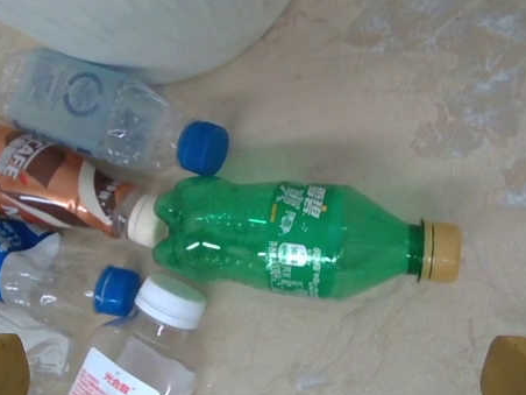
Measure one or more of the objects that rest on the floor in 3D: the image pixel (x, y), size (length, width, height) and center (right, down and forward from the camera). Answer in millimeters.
green plastic bottle: [314, 240]; [156, 57, 62]; [22, 23, 255] mm

